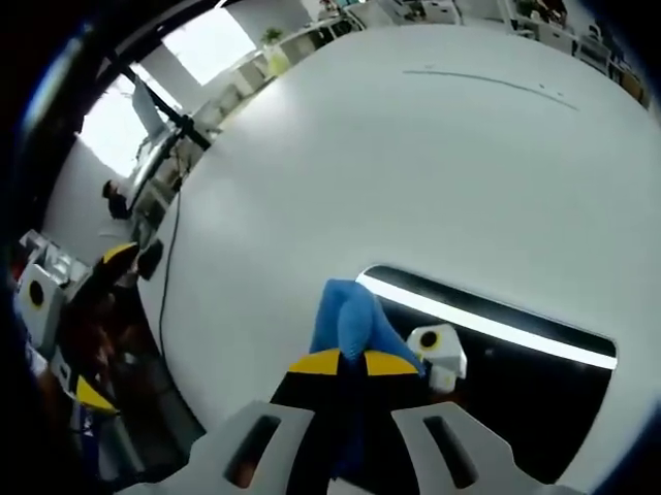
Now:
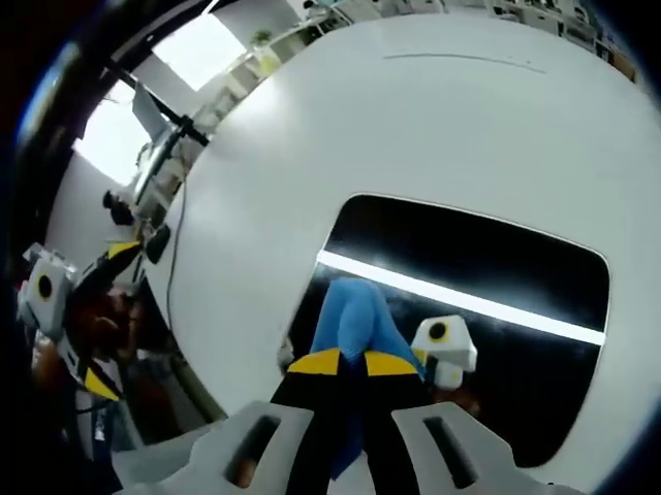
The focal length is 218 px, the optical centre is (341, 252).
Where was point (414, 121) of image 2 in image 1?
[448, 160]
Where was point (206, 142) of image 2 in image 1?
[206, 146]
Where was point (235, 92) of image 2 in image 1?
[242, 90]
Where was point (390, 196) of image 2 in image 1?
[420, 264]
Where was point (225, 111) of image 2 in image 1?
[229, 108]
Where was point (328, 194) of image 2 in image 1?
[344, 248]
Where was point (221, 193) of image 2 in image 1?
[217, 216]
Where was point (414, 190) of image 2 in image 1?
[448, 259]
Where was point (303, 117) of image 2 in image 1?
[313, 134]
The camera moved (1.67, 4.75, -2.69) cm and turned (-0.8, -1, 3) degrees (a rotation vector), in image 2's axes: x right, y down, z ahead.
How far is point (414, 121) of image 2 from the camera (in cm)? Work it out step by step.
In image 1: (448, 160)
Lens distortion: too large to triangulate
Estimated depth ≈ 18.6 cm
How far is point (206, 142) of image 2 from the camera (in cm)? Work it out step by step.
In image 1: (206, 146)
Lens distortion: too large to triangulate
Estimated depth ≈ 66.1 cm
